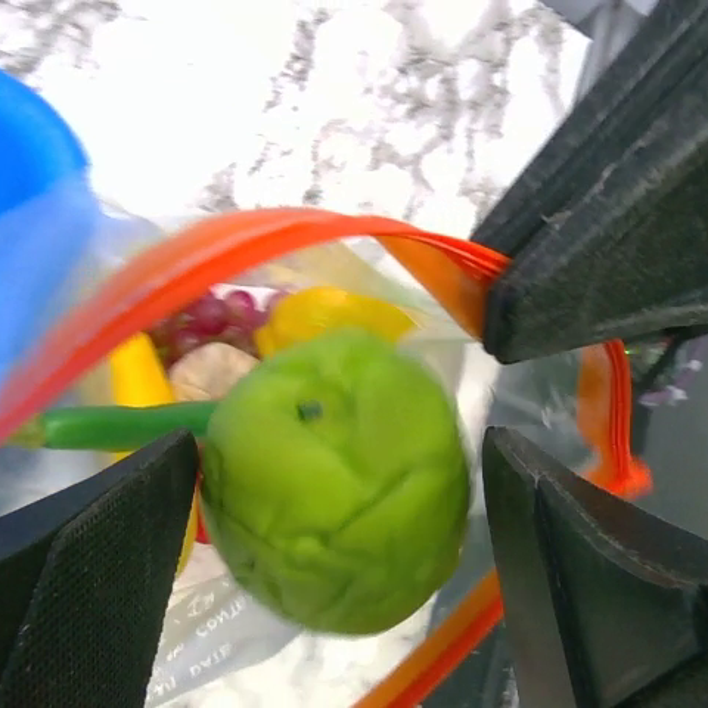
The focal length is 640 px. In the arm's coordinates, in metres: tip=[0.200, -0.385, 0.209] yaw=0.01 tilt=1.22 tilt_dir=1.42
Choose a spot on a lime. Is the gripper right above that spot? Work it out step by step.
Lime: at (337, 480)
Spot straight below the gripper: (338, 441)
Offset right in the image ~ -0.010 m
Offset up in the image ~ -0.012 m
Image right, in the arm's axes = (cos(yaw), sin(yaw)) = (cos(0.01), sin(0.01)) = (1.000, 0.010)
Image up, in the arm's axes = (-sin(yaw), cos(yaw)) = (-0.010, 1.000)
Move = offset right * image right + offset up * image up = -0.010 * (1.000, 0.010) + (-0.012) * (-0.010, 1.000) = (-0.010, -0.012) m
Goal = tip + move = (0.200, -0.385) + (-0.010, -0.012) = (0.190, -0.397) m
Distance to move = sqrt((-0.010)**2 + (-0.012)**2) = 0.016 m
Lined up (within 0.02 m)? 0.016 < 0.02, so yes
